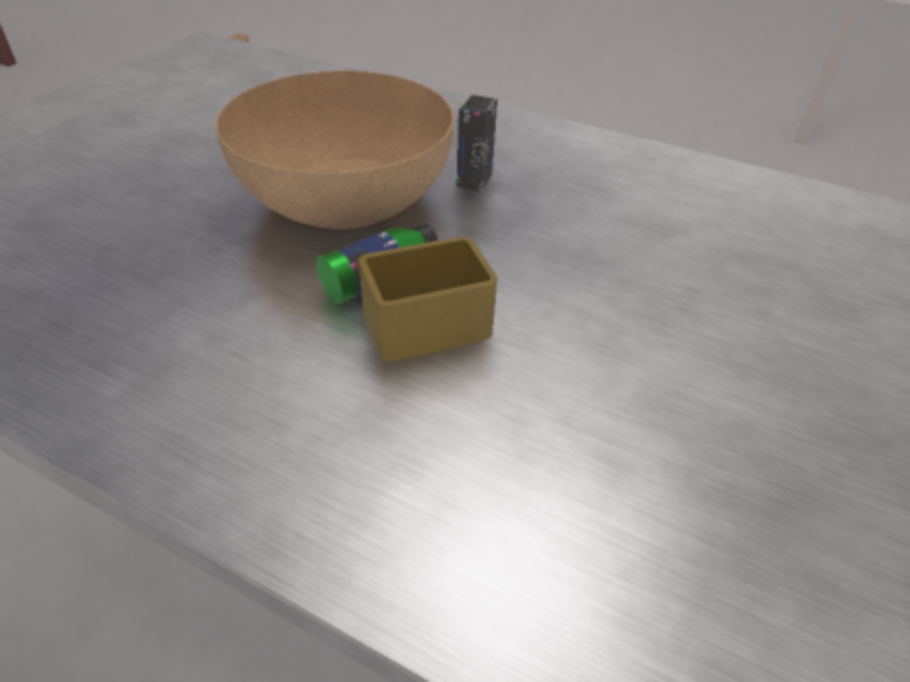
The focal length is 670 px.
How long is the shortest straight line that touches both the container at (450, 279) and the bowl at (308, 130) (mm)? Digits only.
77
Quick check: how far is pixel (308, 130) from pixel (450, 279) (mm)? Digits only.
297
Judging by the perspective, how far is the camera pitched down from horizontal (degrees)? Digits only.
43
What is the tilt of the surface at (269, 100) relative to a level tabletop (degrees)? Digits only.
82
